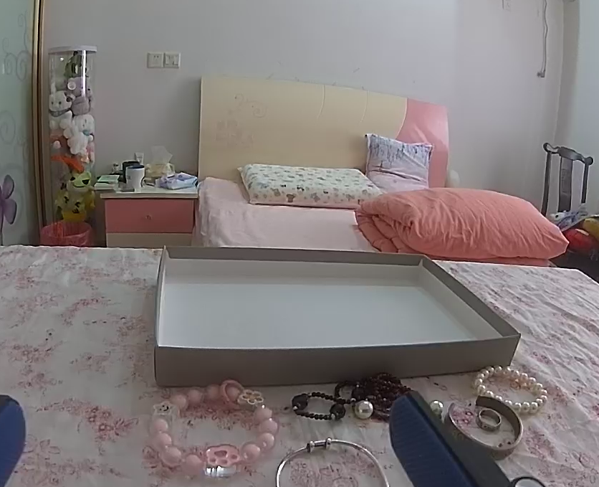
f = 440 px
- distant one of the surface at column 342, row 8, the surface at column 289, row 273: the surface at column 342, row 8
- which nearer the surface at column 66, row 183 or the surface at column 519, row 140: the surface at column 66, row 183
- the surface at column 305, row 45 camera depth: 2.27 m
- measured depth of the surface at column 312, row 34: 2.26 m
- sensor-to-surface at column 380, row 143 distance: 2.36 m
